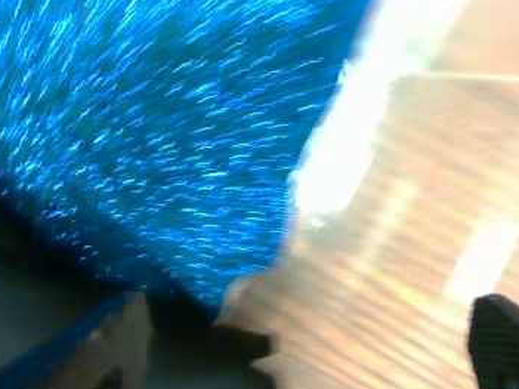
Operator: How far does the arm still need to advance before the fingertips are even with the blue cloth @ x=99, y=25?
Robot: approx. 0.120m
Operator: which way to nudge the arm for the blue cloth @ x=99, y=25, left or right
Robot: left
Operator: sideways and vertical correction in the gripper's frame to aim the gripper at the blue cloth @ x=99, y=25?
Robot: 0.084m to the left / 0.034m up
